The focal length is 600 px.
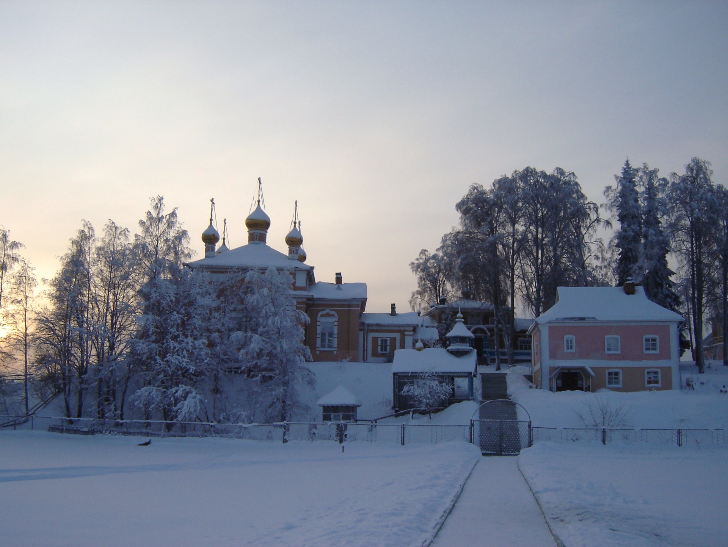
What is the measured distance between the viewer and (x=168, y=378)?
28.0m

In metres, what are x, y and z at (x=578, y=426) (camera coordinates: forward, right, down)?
(25.55, 9.16, 6.54)

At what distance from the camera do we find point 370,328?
134 feet

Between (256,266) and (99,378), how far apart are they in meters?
9.95

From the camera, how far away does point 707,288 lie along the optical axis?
36156 millimetres

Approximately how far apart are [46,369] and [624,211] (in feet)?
113

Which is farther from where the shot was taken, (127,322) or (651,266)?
(651,266)

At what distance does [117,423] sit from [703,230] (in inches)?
1317

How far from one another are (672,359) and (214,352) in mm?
23421

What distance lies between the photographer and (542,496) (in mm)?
11961

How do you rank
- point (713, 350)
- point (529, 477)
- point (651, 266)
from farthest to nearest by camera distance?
point (713, 350)
point (651, 266)
point (529, 477)

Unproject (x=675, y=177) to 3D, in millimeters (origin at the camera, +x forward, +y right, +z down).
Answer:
(36406, 18937, -5867)

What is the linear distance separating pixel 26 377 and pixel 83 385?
10.9 feet

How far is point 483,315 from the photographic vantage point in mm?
47688

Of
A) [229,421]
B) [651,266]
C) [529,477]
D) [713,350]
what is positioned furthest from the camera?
[713,350]

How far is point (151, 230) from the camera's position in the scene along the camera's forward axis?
29.8 metres

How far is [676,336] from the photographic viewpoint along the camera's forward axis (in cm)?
3127

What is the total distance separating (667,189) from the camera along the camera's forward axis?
36625 mm

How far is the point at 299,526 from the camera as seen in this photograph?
9.02 m

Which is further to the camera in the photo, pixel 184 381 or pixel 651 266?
pixel 651 266

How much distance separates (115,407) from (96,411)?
4.12 ft

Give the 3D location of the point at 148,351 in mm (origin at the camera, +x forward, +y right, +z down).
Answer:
(27344, -9826, 3558)
